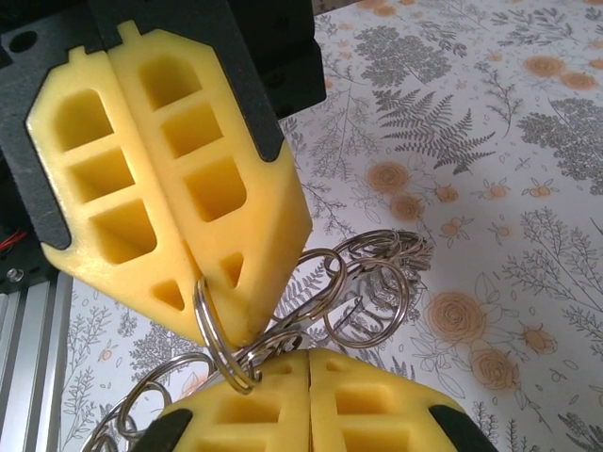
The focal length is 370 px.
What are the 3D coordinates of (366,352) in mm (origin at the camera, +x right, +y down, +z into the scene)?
(46, 93, 268)

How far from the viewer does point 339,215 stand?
0.343 m

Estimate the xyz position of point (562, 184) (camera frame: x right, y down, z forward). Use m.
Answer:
(0.228, -0.037, 0.321)

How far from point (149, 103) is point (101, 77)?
0.035 ft

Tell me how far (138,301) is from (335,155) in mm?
338

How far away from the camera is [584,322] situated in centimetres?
25.4

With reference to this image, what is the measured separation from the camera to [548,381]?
0.237 meters

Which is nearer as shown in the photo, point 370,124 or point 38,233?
point 38,233

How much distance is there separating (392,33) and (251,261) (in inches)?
20.96

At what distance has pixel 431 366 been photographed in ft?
0.835

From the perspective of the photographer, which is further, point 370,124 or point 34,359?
point 370,124

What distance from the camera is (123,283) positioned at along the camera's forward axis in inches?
2.68

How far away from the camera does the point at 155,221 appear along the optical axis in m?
0.069

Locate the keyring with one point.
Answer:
[369,283]

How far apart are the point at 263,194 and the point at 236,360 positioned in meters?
0.033

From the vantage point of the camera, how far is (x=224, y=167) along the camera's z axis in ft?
0.234

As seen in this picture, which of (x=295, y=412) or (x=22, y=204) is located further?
(x=22, y=204)

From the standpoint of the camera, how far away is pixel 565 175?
0.325 meters
